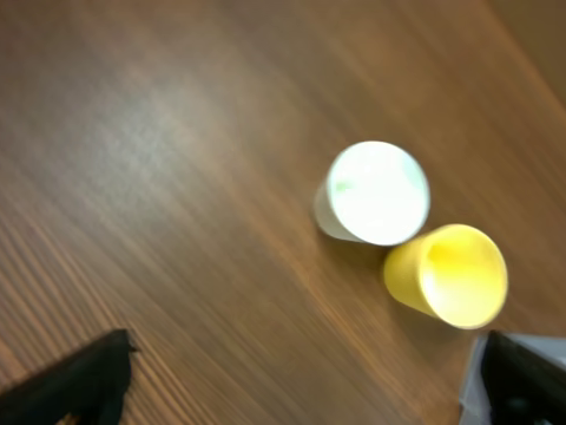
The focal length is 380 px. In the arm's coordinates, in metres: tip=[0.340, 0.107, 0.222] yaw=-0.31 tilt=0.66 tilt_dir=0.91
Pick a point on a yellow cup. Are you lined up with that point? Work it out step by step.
Yellow cup: pixel (453, 274)
Spot straight below the gripper: (232, 294)
Offset right in the picture ≈ 0.188 m
Offset up in the picture ≈ 0.019 m
Picture right, in the arm's axes = (cos(yaw), sin(yaw)) = (cos(-0.31), sin(-0.31)) = (0.952, -0.305)
Picture up, in the arm's axes = (-sin(yaw), cos(yaw)) = (0.305, 0.952)
Move = offset right × picture right + offset up × picture up = 0.188 × (0.952, -0.305) + 0.019 × (0.305, 0.952) = (0.185, -0.039) m
Target = tip + move = (0.340, 0.107) + (0.185, -0.039) = (0.525, 0.068) m
Length of the move = √(0.185² + (-0.039)²) = 0.189 m
Lined up (within 0.02 m)? 0.189 ≥ 0.02, so no
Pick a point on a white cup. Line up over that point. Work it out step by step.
White cup: pixel (373, 193)
Spot straight below the gripper: (232, 294)
Offset right in the picture ≈ 0.103 m
Offset up in the picture ≈ 0.082 m
Picture right, in the arm's axes = (cos(yaw), sin(yaw)) = (cos(-0.31), sin(-0.31)) = (0.952, -0.305)
Picture up, in the arm's axes = (-sin(yaw), cos(yaw)) = (0.305, 0.952)
Move = offset right × picture right + offset up × picture up = 0.103 × (0.952, -0.305) + 0.082 × (0.305, 0.952) = (0.123, 0.047) m
Target = tip + move = (0.340, 0.107) + (0.123, 0.047) = (0.463, 0.154) m
Length of the move = √(0.123² + 0.047²) = 0.132 m
Already lined up (within 0.02 m)? 0.132 ≥ 0.02, so no
